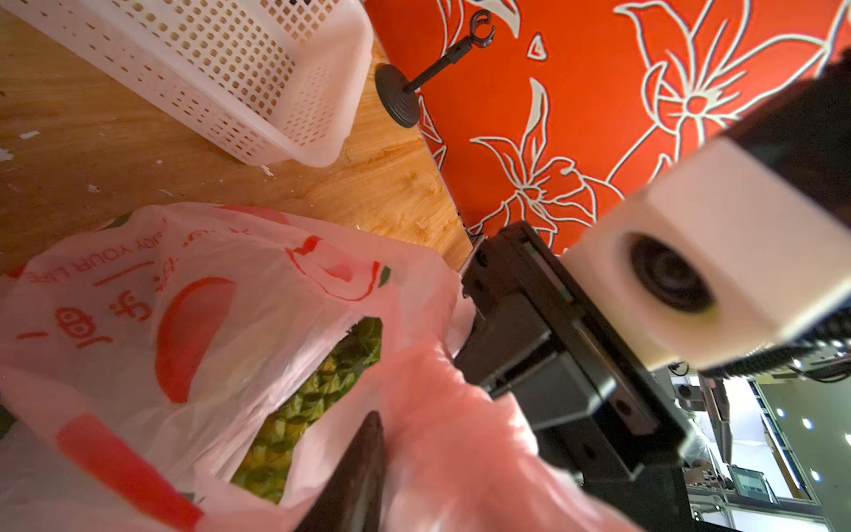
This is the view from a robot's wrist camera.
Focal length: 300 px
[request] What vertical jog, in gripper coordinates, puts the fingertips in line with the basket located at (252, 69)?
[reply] up by 11.5 centimeters
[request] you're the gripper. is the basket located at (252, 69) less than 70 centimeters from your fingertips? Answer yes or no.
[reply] yes
